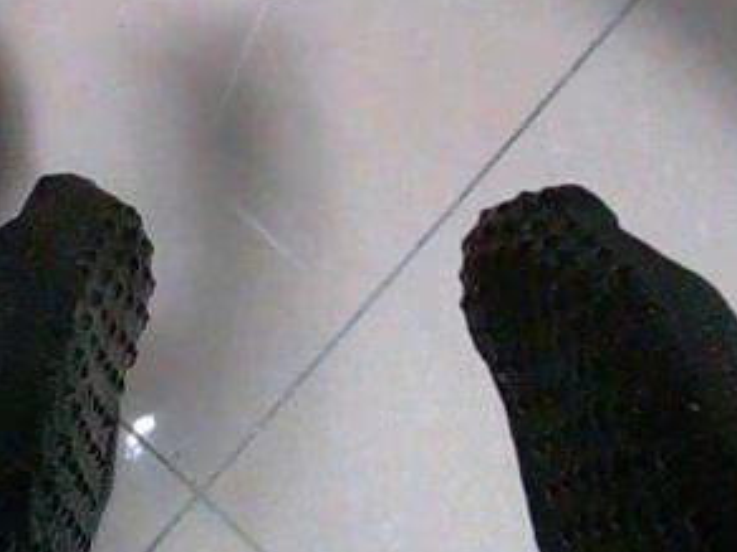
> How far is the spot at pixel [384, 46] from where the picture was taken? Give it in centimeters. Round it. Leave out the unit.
64
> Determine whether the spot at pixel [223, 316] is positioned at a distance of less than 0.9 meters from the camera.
Yes.
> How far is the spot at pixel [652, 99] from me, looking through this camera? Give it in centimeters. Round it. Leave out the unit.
68
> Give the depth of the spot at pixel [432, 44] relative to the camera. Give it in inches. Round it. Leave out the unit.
26
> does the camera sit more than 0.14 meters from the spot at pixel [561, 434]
No.
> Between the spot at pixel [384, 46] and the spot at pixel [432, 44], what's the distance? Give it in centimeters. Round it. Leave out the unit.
3
